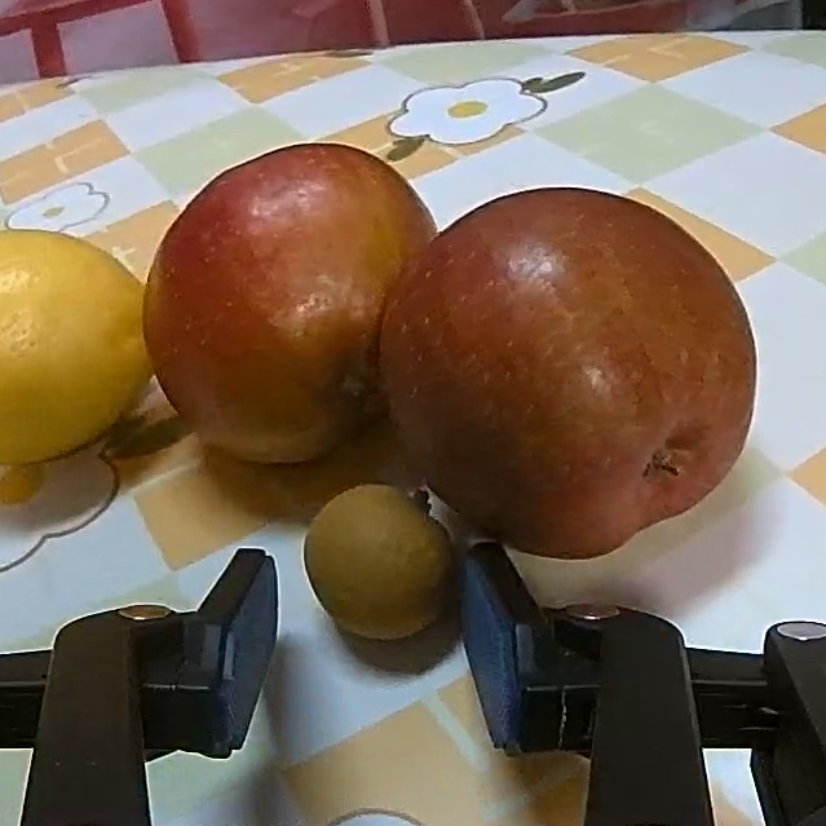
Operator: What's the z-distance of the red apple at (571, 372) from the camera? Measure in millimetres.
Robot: The red apple at (571, 372) sits about 141 mm away.
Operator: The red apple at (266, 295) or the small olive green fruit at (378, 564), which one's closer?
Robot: It's the small olive green fruit.
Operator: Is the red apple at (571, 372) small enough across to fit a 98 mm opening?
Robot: yes
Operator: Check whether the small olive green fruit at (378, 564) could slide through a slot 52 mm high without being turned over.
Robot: yes
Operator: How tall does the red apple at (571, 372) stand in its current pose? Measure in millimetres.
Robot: I'd say 59 mm.
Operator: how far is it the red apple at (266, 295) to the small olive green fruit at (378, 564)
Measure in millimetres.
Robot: I get 55 mm.
